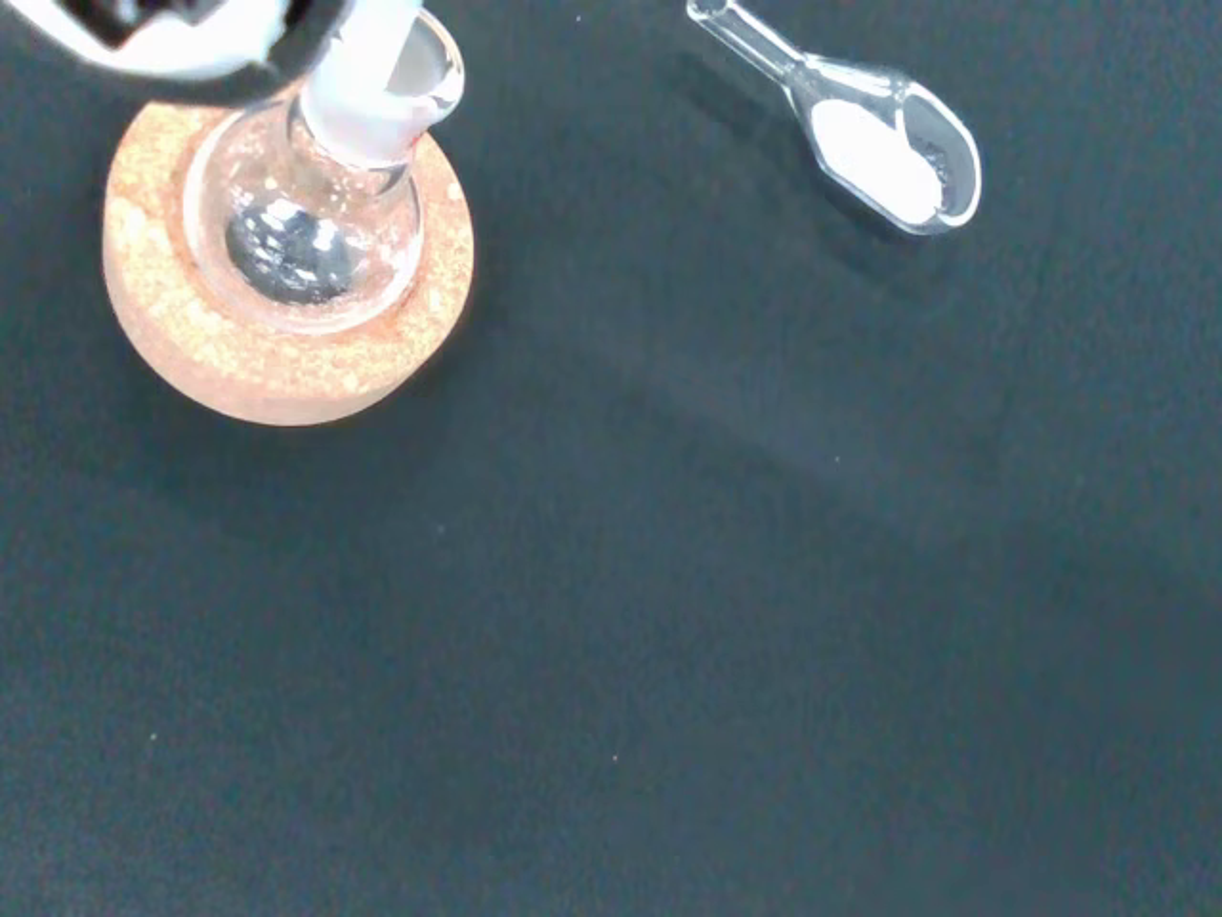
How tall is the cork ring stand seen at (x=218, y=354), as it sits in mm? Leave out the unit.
31
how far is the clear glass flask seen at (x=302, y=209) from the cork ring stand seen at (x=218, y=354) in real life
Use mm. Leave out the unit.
36
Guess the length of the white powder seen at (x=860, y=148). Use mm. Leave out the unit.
51
